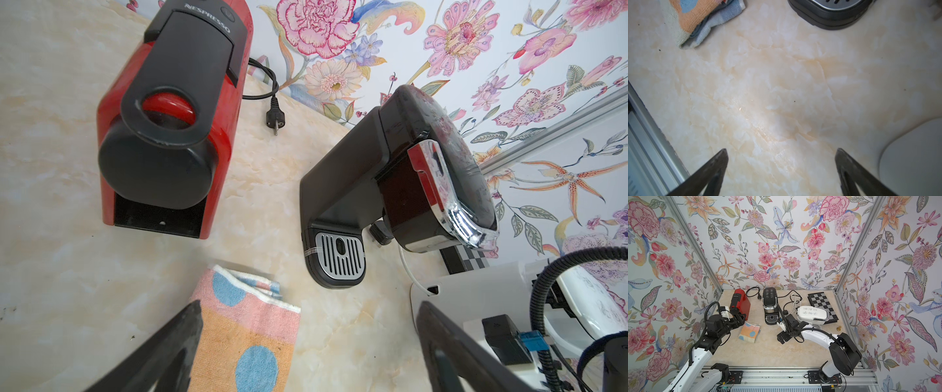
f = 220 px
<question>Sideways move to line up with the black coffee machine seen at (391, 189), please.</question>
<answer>Right 94 millimeters.</answer>
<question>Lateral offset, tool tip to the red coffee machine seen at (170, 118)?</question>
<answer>Left 80 millimeters.</answer>
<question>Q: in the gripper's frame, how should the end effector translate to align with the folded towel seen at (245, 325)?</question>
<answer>Left 69 millimeters and down 134 millimeters.</answer>
